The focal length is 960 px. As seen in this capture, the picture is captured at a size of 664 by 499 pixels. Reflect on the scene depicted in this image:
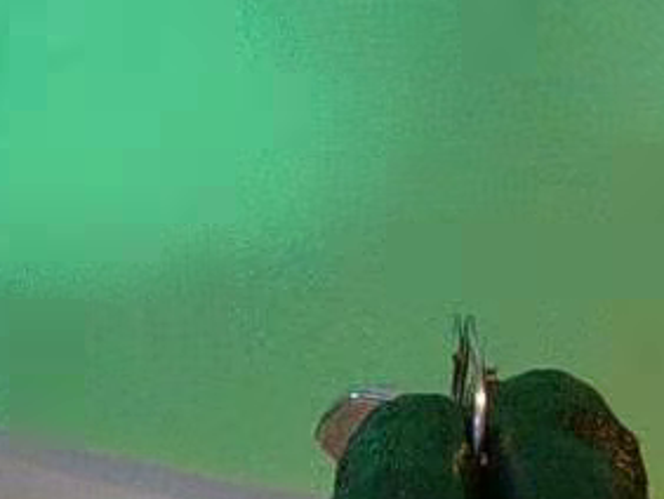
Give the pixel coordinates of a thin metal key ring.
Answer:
(467, 380)

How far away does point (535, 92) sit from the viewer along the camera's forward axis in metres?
0.242

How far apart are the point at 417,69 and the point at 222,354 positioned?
12.4cm

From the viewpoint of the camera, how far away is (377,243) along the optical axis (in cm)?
28.0

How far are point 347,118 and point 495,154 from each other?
42 mm

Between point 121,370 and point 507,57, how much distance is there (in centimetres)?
18.2

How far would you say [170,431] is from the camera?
35.1cm

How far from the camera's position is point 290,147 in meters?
0.274

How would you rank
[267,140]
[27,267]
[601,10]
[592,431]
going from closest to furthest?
[592,431] → [601,10] → [267,140] → [27,267]

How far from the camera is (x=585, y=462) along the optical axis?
2.95 inches

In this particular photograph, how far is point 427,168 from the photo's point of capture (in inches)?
10.33

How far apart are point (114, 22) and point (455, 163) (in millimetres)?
103

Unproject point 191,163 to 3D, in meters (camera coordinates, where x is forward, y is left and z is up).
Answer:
(0.288, 0.041, 0.025)

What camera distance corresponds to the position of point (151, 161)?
293mm

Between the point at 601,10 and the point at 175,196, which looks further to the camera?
the point at 175,196

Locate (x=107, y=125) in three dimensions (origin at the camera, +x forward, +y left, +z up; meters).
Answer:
(0.292, 0.066, 0.036)

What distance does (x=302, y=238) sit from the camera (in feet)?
0.945

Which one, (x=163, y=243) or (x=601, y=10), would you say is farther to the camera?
(x=163, y=243)
